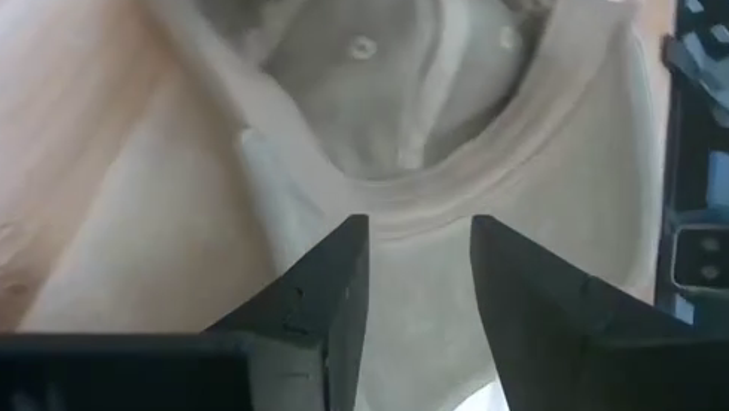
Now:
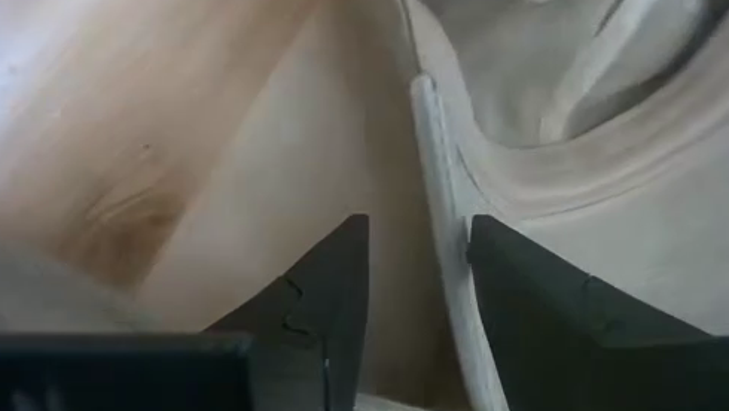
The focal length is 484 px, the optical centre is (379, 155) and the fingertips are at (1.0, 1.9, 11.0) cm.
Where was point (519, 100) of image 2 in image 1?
[370, 139]
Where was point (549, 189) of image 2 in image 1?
[412, 212]
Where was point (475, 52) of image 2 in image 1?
[317, 104]
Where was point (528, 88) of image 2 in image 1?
[374, 128]
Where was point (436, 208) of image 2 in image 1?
[270, 248]
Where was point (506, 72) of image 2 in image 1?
[351, 117]
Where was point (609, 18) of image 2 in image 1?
[429, 65]
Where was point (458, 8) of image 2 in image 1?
[296, 69]
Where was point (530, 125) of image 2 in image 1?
[385, 159]
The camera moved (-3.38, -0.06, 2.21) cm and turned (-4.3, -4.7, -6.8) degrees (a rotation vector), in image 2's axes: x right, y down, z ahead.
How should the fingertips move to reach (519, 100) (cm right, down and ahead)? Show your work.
In image 1: (370, 139)
Lens distortion: small
Corrected for the turn = (370, 139) rotated by (4.3, 4.7, 6.8) degrees = (414, 104)
Shift in x = 414 - 519 = -105 px
Pixels from centre = 414 - 379 = 35 px
Depth = (focal length · move right - pixels from centre · move ahead) / shift = (484 · (-3.38) - 35 · 2.21) / (-105) = (-1635.92 - 77.35) / (-105) = -1713.27 / (-105) = 16.3 cm
Right of the camera = (x - centre x) · depth / focal length = (519 - 379) · 16.3 / 484 = 4.7 cm
Down from the camera = (y - centre y) · depth / focal length = (100 - 155) · 16.3 / 484 = -1.9 cm
From the fingertips = (right, down, depth) - fingertips = (4.7, -1.9, 16.3) - (1.0, 1.9, 11.0) = (3.7, -3.8, 5.3) cm
Between the fingers? no
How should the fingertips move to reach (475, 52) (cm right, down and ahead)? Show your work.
In image 1: (317, 104)
Lens distortion: small
Corrected for the turn = (317, 104) rotated by (4.3, 4.7, 6.8) degrees = (365, 63)
Shift in x = 365 - 475 = -110 px
Pixels from centre = 365 - 379 = -14 px
Depth = (focal length · move right - pixels from centre · move ahead) / shift = (484 · (-3.38) - (-14) · 2.21) / (-110) = (-1635.92 - (-30.94)) / (-110) = -1604.98 / (-110) = 14.6 cm
Right of the camera = (x - centre x) · depth / focal length = (475 - 379) · 14.6 / 484 = 2.9 cm
Down from the camera = (y - centre y) · depth / focal length = (52 - 155) · 14.6 / 484 = -3.1 cm
From the fingertips = (right, down, depth) - fingertips = (2.9, -3.1, 14.6) - (1.0, 1.9, 11.0) = (1.9, -5.0, 3.6) cm
Between the fingers? no
